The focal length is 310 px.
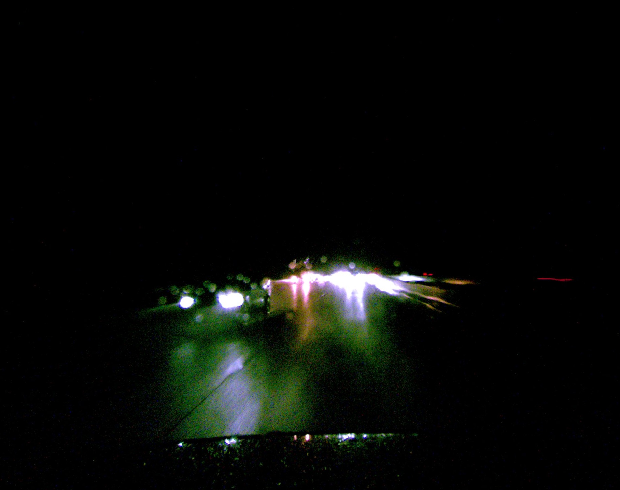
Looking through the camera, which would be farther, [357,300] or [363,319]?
[357,300]

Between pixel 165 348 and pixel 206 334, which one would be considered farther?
pixel 206 334

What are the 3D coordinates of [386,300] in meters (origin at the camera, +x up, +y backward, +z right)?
(-3.02, -16.49, 4.20)

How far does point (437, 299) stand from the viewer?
35.9ft

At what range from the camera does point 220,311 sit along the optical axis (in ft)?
29.0

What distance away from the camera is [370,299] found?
1710 cm

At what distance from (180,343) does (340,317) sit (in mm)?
5189

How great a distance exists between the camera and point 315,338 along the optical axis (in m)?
7.64

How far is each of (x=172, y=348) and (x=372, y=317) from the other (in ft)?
20.2

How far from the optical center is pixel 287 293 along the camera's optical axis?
81.9ft

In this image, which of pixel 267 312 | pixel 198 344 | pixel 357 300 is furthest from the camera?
pixel 357 300

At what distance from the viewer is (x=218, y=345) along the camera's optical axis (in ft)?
25.1

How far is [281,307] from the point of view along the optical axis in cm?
1527

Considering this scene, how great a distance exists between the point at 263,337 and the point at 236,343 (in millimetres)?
801

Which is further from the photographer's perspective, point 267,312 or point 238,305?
point 267,312

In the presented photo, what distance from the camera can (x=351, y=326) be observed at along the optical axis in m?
9.10

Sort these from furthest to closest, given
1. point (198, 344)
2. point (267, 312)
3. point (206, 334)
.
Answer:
1. point (267, 312)
2. point (206, 334)
3. point (198, 344)

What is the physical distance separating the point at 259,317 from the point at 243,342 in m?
4.13

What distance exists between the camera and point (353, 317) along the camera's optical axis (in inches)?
440

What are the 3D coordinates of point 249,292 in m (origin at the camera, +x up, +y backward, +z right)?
(-1.49, -9.94, -1.92)

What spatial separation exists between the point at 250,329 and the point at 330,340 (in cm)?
299

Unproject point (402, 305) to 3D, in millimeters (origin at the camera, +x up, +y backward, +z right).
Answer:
(-2798, -14110, 4320)

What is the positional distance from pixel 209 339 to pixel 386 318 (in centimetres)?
557
